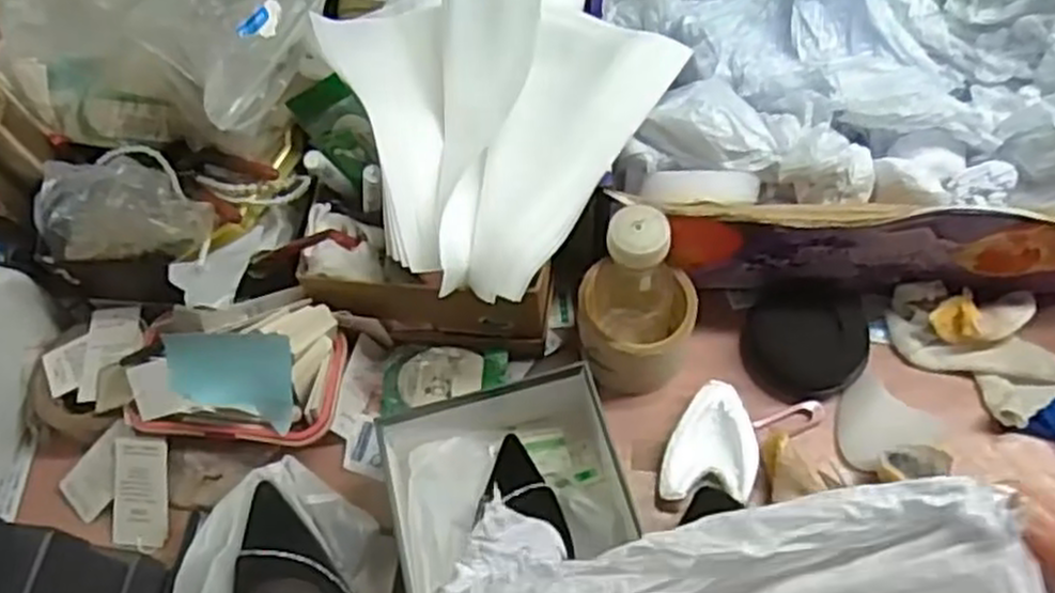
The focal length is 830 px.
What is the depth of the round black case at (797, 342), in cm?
66.1
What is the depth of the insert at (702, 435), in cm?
62.3
